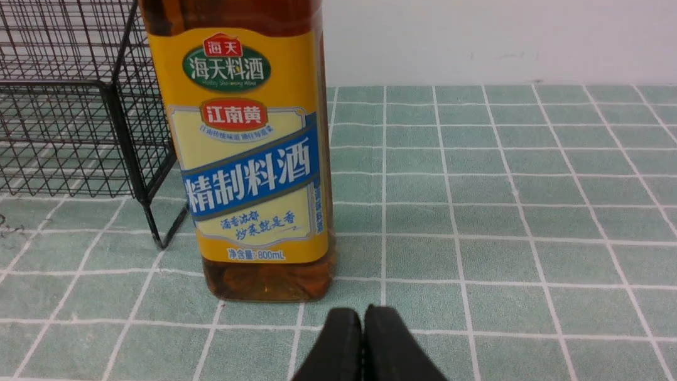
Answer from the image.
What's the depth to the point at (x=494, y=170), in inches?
18.0 inches
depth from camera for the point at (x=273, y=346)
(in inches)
12.5 inches
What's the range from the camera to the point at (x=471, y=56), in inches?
22.3 inches
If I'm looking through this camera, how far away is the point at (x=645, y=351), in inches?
11.9 inches
